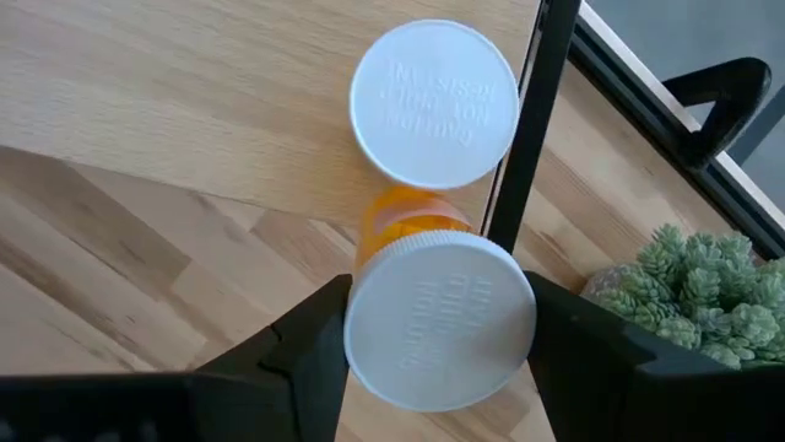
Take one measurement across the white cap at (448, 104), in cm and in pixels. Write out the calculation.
Real span ≈ 4.6 cm
Edges: (350, 104), (518, 104)
Span in pixels = 518 - 350 = 168 px
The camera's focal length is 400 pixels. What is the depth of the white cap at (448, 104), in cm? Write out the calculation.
Distance from the camera = focal length · real span / span in pixels = 400 · 4.6 / 168 = 11.0 cm
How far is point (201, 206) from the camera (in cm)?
30.2
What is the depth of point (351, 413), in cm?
33.4
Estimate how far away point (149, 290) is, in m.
0.30
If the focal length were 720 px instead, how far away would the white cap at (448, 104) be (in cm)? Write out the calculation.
Distance from the camera = focal length · real span / span in pixels = 720 · 4.6 / 168 = 19.7 cm
